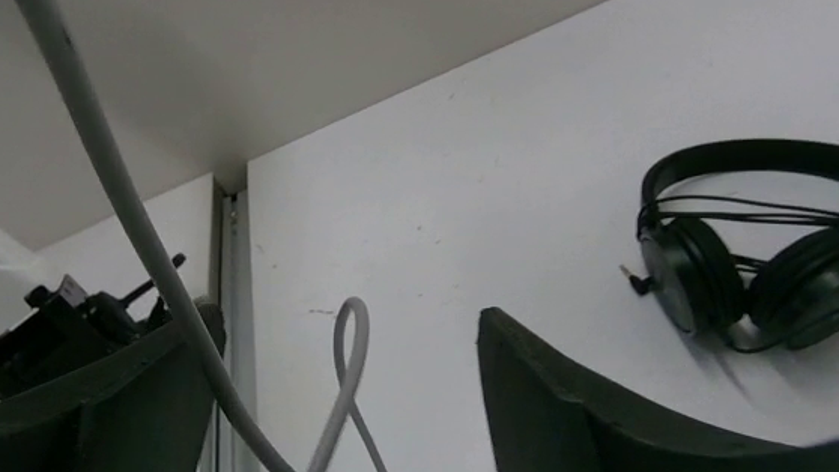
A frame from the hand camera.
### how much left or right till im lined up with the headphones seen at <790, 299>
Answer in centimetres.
That's 22 cm to the right.

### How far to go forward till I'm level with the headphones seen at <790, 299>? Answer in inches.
About 4 in.

